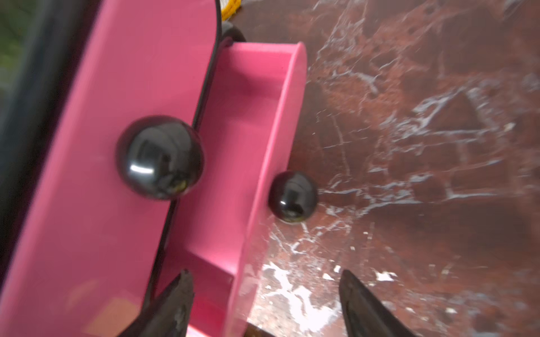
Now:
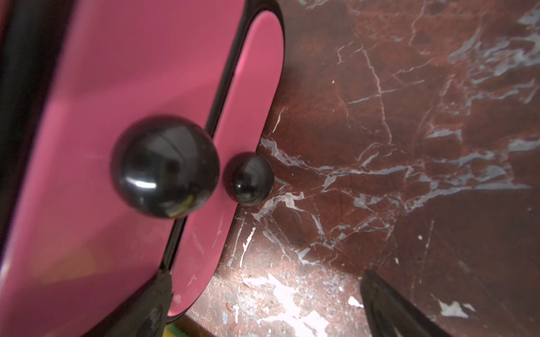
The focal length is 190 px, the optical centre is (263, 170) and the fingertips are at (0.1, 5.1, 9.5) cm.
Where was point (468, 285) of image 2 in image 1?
[392, 261]
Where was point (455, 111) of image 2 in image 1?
[383, 157]
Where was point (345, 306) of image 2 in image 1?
[322, 280]
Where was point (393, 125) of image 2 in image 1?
[349, 163]
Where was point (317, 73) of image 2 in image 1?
[303, 127]
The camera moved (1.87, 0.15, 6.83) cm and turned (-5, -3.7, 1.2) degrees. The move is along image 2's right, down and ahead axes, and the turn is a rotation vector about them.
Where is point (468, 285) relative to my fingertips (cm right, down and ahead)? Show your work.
Match in image 1: (392, 261)
Lens distortion: small
With the camera's turn undone = (392, 261) rotated by (5, 3.7, -1.2) degrees = (407, 242)
Shift in x = 407 - 468 = -61 px
Pixels from centre = 407 - 263 = 144 px
Depth = (focal length * move right - pixels from centre * move ahead) / shift = (190 * 1.87 - 144 * 6.83) / (-61) = (355.3 - 983.52) / (-61) = -628.22 / (-61) = 10.3 cm
Right of the camera ~ 11.2 cm
Down from the camera ~ 5.9 cm
Offset = (right, down, depth) - fingertips = (11.2, 5.9, 10.3) - (0.1, 5.1, 9.5) = (11.1, 0.8, 0.8) cm
Is that point where the fingertips would close? no
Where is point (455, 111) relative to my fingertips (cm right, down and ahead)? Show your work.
Match in image 1: (383, 157)
Lens distortion: small
With the camera's turn undone = (383, 157) rotated by (5, 3.7, -1.2) degrees = (402, 136)
Shift in x = 402 - 455 = -53 px
Pixels from centre = 402 - 263 = 139 px
Depth = (focal length * move right - pixels from centre * move ahead) / shift = (190 * 1.87 - 139 * 6.83) / (-53) = (355.3 - 949.37) / (-53) = -594.07 / (-53) = 11.2 cm
Right of the camera ~ 11.4 cm
Down from the camera ~ -3.2 cm
Offset = (right, down, depth) - fingertips = (11.4, -3.2, 11.2) - (0.1, 5.1, 9.5) = (11.3, -8.3, 1.7) cm
Is that point where the fingertips would close? no
